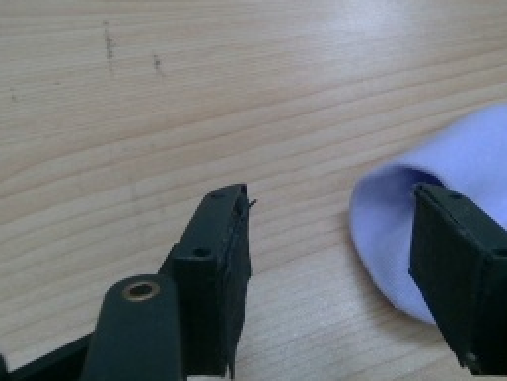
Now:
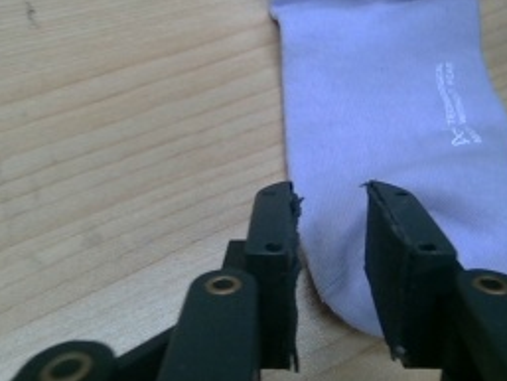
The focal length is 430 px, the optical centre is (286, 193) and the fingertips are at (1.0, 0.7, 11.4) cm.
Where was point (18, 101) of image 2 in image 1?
[148, 134]
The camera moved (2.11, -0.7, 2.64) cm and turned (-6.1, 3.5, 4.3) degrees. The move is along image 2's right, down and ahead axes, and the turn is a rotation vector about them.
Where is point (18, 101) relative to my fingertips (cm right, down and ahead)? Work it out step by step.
Same point in image 1: (148, 134)
Lens distortion: small
Without the rotation = (148, 134) rotated by (6.1, -3.5, -4.3) degrees = (109, 97)
Parallax in x = 109 - 18 = 91 px
Pixels from centre = 109 - 286 = -177 px
Depth = (focal length · move right - pixels from centre · move ahead) / parallax = (430 · 2.11 - (-177) · 2.64) / 91 = (907.3 - (-467.28)) / 91 = 1374.58 / 91 = 15.1 cm
Right of the camera = (x - centre x) · depth / focal length = (18 - 286) · 15.1 / 430 = -9.4 cm
Down from the camera = (y - centre y) · depth / focal length = (101 - 193) · 15.1 / 430 = -3.2 cm
From the fingertips = (right, down, depth) - fingertips = (-9.4, -3.2, 15.1) - (1.0, 0.7, 11.4) = (-10.4, -3.9, 3.7) cm
Between the fingers? no
